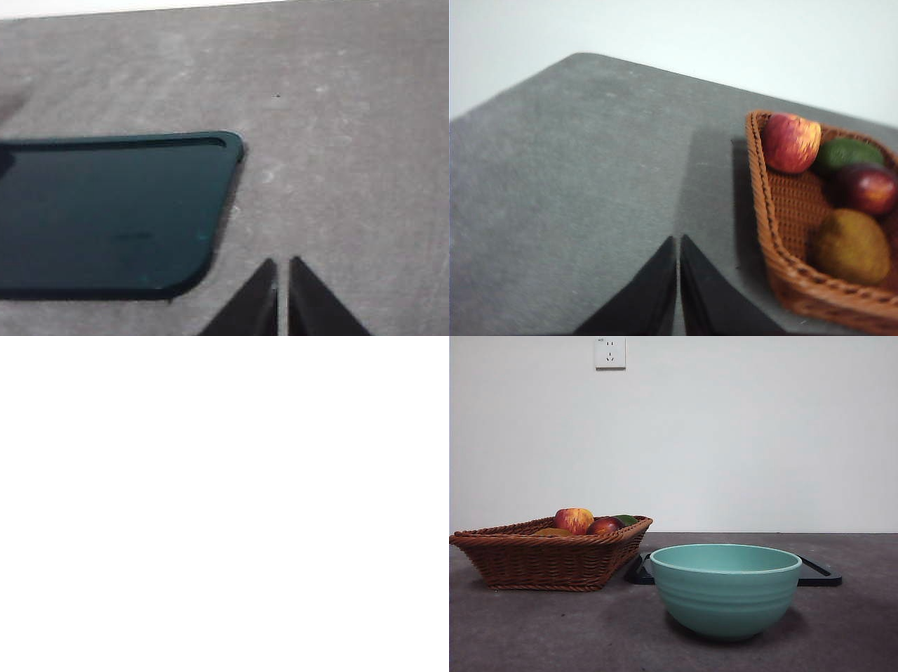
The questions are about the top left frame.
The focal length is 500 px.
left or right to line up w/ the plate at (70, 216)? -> Left
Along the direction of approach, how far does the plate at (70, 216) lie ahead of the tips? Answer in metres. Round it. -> Around 0.20 m
